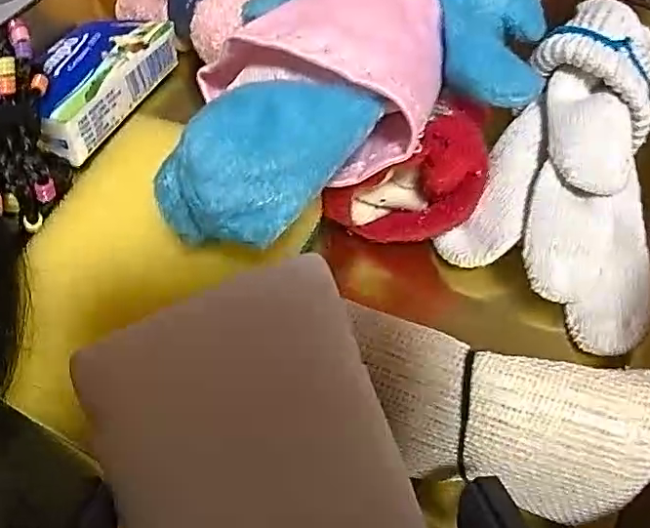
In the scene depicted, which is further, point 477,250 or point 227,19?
point 227,19

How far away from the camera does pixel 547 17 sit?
0.208 m

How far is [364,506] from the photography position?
0.327ft

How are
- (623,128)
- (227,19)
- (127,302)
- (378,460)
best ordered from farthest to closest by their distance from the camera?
(227,19), (623,128), (127,302), (378,460)

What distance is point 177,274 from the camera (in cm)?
14.9

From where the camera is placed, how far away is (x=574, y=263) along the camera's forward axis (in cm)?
16.6

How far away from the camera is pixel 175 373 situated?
10.7cm

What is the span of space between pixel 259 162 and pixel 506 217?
85 millimetres

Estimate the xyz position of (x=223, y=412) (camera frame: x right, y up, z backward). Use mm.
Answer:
(-18, -27, -105)

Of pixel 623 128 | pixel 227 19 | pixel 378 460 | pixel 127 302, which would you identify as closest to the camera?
pixel 378 460

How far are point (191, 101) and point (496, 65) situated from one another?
0.137m

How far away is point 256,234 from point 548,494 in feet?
0.280

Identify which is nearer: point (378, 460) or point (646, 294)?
point (378, 460)

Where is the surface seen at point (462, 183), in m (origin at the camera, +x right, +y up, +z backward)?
(0.039, 0.023, -0.167)

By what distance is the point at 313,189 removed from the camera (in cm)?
13.2

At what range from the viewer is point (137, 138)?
0.590 ft

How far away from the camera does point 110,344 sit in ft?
0.361

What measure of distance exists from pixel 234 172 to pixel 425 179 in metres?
0.063

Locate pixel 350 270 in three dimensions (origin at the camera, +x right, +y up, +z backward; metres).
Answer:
(0.008, -0.002, -0.189)

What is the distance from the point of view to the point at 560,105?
6.91 inches

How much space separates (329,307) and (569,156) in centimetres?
10.3

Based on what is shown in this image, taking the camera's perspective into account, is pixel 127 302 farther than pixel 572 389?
Yes

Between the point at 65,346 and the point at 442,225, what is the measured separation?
0.110 metres
